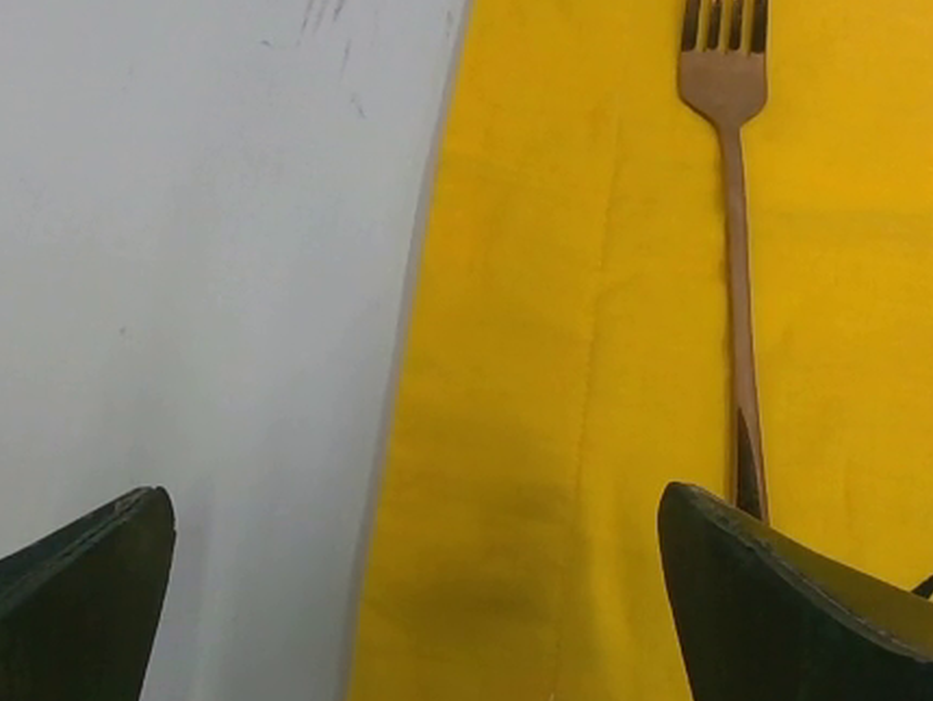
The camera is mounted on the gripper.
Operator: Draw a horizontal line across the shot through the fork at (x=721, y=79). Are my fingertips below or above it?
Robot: below
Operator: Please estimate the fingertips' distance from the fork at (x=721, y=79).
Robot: 15.5 centimetres
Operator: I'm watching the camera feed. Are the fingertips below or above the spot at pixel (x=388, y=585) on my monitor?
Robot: above
